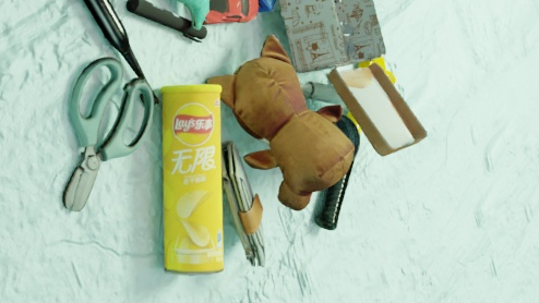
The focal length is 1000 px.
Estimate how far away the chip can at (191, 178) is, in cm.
115.1
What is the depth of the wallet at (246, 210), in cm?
122.0
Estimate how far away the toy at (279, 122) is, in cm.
125.3
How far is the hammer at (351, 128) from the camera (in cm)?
147.8
